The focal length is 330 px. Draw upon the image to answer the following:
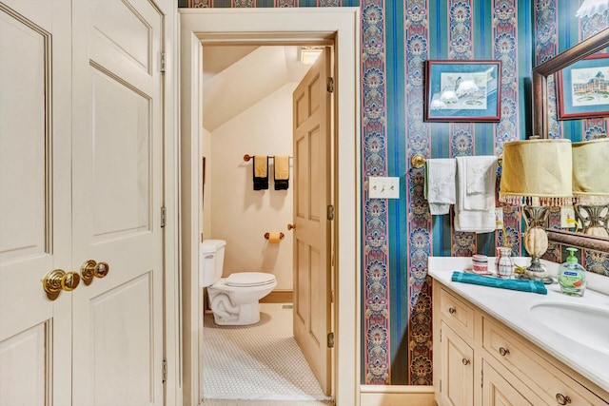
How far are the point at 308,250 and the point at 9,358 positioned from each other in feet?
5.04

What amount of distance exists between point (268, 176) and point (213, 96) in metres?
0.97

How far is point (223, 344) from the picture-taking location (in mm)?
2498

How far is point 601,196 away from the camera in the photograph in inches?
50.3

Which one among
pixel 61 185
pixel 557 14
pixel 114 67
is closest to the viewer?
pixel 61 185

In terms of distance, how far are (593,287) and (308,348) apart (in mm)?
1518

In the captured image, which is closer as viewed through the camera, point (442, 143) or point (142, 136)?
point (142, 136)

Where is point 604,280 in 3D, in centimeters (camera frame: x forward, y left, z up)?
(130, -118, -30)

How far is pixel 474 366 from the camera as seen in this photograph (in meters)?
1.27

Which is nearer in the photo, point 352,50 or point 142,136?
point 142,136

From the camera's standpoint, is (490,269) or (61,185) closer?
(61,185)

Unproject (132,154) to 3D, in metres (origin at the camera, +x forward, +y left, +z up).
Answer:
(1.26, 0.65, 0.18)

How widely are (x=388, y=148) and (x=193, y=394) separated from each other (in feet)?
5.34

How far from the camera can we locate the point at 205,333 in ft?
8.93

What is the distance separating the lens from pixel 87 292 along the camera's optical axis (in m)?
1.02

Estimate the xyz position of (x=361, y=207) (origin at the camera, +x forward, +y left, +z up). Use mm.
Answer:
(1697, -290, -24)

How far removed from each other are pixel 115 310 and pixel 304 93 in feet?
5.41

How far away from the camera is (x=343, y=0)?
5.59 feet

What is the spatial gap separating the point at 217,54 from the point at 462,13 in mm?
1566

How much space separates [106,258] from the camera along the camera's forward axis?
3.64ft

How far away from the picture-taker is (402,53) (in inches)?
67.4

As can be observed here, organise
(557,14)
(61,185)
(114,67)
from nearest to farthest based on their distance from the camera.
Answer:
(61,185)
(114,67)
(557,14)

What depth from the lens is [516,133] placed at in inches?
67.5
